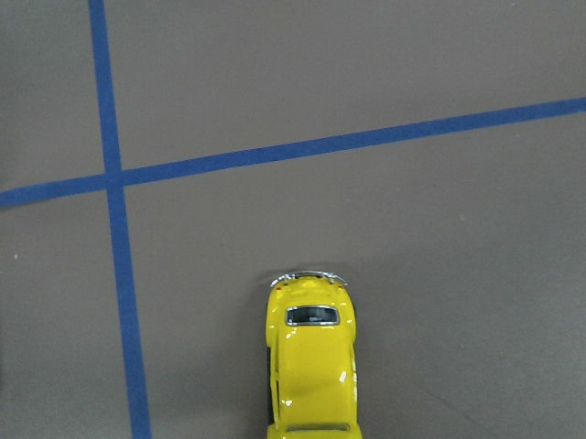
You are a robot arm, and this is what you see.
### What's the camera-distance offset of pixel x=361, y=267 beyond pixel x=272, y=336? [mm] Digits only.
32

### What depth does the camera see pixel x=95, y=209 at? [mm] Digits only.
247

### i need the depth for pixel x=43, y=251
[mm] Digits only.
241

